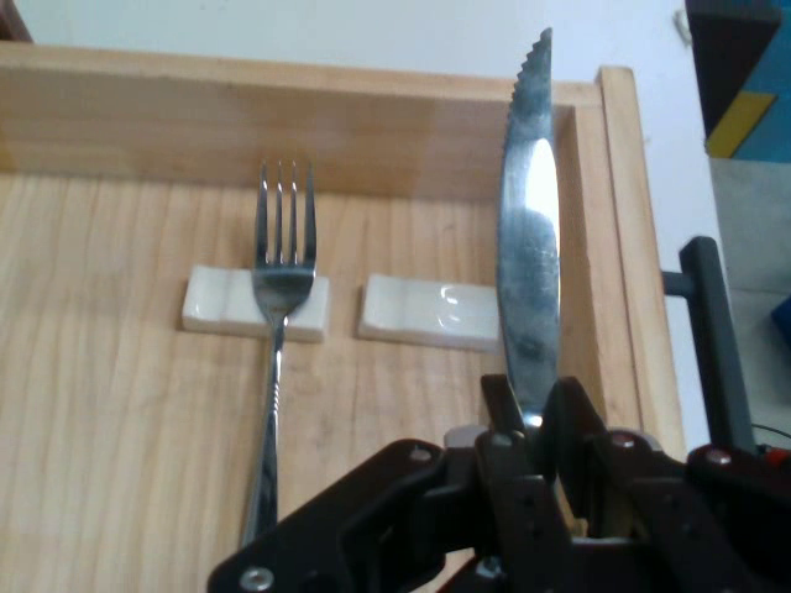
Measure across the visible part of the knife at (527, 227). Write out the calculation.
Real size ≈ 1.4 cm
Edges: (498, 227), (558, 227)
Size in pixels = 558 − 498 = 60 px
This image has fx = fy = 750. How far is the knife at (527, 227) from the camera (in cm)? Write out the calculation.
Distance = focal length × real size / size in pixels = 750 × 1.4 / 60 = 17.5 cm
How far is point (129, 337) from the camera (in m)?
0.40
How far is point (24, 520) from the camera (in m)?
0.35
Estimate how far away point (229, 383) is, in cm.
38.9
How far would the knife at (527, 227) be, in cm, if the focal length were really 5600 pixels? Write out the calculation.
Distance = focal length × real size / size in pixels = 5600 × 1.4 / 60 = 130.7 cm
